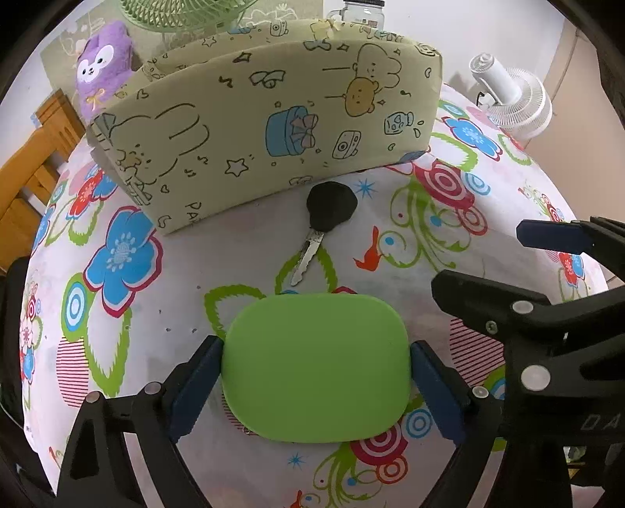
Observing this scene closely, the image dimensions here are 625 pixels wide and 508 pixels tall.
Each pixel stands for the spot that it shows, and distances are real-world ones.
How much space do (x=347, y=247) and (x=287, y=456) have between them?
0.118m

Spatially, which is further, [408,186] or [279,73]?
[408,186]

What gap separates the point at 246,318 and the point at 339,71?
12.8 cm

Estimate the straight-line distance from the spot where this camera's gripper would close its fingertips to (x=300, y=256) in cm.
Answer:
4.5

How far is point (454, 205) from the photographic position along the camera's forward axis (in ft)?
0.506

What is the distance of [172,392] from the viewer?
0.217ft

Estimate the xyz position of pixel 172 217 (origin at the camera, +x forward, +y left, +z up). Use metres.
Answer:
(0.127, 0.088, 0.034)

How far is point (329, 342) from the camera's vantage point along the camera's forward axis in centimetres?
10.6

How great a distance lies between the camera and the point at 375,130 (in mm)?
124

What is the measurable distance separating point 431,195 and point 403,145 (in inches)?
1.69

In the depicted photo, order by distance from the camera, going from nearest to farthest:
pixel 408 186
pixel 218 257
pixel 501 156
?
pixel 218 257
pixel 408 186
pixel 501 156

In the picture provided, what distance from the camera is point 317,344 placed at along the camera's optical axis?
10.5 centimetres

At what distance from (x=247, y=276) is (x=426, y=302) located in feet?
0.332

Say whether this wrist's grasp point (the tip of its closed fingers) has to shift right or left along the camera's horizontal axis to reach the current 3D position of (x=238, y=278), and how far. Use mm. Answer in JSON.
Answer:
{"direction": "left", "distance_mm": 43}

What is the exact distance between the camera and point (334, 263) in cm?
13.3

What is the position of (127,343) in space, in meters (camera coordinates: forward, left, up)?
(0.110, 0.116, -0.044)

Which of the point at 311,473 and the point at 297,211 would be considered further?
the point at 297,211

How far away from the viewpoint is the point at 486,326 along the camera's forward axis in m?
0.062

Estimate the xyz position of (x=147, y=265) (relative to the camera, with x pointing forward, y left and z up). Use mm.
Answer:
(132, 112, 5)

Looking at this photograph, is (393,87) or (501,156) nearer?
(393,87)

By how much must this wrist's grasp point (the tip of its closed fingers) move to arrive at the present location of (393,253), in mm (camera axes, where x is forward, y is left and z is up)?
(6, -47, 46)

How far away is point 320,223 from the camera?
0.140 m

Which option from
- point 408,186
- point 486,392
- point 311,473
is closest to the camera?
point 486,392

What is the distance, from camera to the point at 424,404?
10.1cm

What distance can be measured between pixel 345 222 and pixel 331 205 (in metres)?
0.013

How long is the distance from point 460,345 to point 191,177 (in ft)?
0.573

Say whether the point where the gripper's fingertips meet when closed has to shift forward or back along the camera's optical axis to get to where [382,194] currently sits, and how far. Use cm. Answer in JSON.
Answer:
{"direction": "forward", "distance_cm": 2.4}
